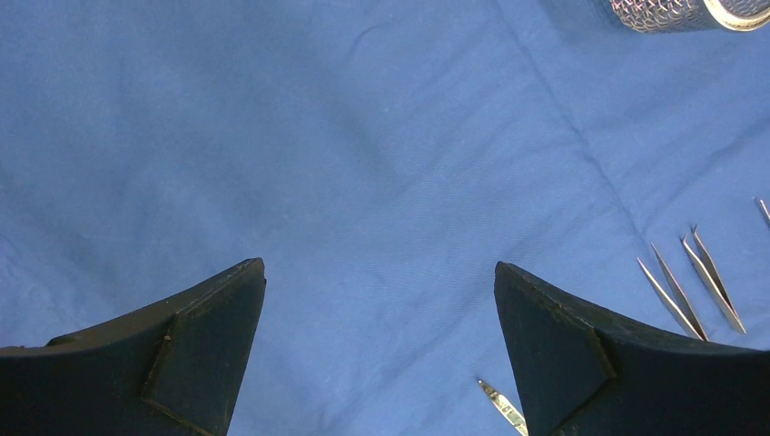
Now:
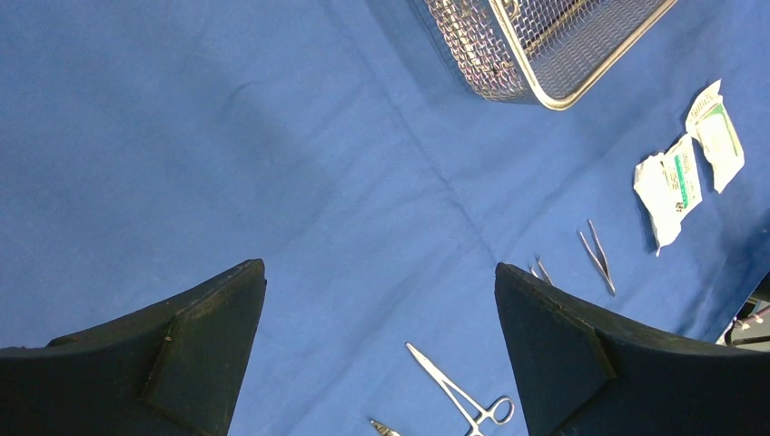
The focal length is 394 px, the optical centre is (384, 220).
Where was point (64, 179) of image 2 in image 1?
[216, 123]
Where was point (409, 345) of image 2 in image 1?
hidden
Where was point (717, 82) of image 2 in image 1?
out of view
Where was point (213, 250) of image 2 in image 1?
[335, 193]
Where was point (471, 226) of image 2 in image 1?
[608, 185]
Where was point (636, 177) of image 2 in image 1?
out of view
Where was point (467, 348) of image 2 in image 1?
hidden
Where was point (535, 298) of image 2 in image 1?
on the gripper
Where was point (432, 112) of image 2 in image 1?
[568, 51]
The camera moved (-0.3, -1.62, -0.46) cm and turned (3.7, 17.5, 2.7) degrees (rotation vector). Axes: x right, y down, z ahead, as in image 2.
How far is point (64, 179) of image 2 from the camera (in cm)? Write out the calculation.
Match in image 1: (216, 123)
Lens distortion: small
Corrected for the turn = (216, 123) rotated by (-3.7, -17.5, -2.7) degrees = (46, 145)
Parallax in y = 145 - 179 = -34 px
Pixels from centre = 145 - 220 = -75 px
Depth = (focal length · move down - pixels from centre · move ahead) / parallax = (394 · (-1.62) - (-75) · (-0.46)) / (-34) = (-638.28 - 34.5) / (-34) = -672.78 / (-34) = 19.8 cm
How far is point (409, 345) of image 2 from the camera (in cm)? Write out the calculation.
Match in image 1: hidden, so can't triangulate
Depth by eye ≈ 31.2 cm
